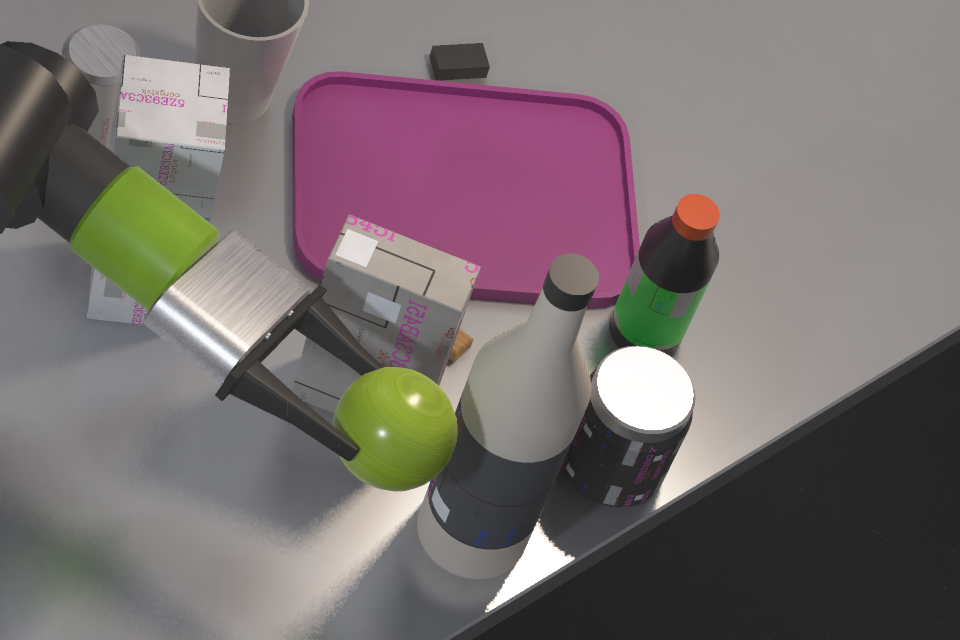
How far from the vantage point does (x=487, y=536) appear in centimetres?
183.5

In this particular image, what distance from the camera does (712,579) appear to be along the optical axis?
2732 mm

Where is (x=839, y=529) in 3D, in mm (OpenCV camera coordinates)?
(356, 208, 2795)

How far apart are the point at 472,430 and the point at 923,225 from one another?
0.526 m

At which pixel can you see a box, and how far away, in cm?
(387, 308), 182.1 cm

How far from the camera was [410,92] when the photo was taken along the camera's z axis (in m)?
2.103

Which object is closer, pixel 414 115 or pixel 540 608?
pixel 414 115

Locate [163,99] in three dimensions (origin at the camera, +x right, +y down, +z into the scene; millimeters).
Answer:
(-201, -140, 1794)

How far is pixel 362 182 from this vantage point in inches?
80.54

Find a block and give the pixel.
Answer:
[459,61]

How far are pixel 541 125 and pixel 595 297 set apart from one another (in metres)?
0.163

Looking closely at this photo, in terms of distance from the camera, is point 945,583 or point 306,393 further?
point 945,583

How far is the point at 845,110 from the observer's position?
2185mm

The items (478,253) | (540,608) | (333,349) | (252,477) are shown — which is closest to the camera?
(333,349)

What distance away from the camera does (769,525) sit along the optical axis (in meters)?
2.781

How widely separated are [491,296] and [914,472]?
37.87 inches

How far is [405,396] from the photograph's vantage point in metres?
1.691

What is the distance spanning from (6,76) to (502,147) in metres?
0.551

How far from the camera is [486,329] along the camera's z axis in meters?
1.998
